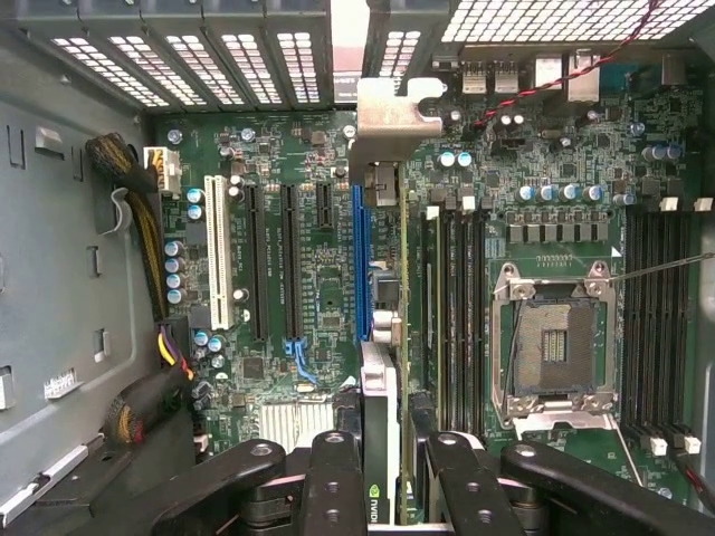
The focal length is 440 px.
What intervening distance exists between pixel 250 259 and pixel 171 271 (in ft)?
0.15

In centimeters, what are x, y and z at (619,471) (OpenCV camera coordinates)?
(16.7, 12.6, 27.6)

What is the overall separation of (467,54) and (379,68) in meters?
0.06

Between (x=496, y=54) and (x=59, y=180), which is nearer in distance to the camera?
(x=59, y=180)

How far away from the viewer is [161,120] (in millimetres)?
248

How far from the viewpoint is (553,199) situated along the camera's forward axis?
259mm

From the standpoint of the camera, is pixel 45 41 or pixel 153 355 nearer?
pixel 45 41

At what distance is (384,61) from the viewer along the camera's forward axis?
0.19 metres

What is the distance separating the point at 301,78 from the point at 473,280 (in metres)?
0.15

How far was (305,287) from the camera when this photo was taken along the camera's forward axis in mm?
259

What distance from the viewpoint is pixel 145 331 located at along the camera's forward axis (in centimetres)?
24.4

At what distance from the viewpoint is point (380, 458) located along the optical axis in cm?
13.5

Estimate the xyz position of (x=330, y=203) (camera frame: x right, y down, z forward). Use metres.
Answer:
(-0.015, -0.039, 0.249)

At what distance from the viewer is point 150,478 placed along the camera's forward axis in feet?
0.63

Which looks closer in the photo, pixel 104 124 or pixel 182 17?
pixel 182 17

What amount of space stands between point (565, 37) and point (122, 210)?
0.23 metres

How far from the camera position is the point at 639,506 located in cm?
7.9
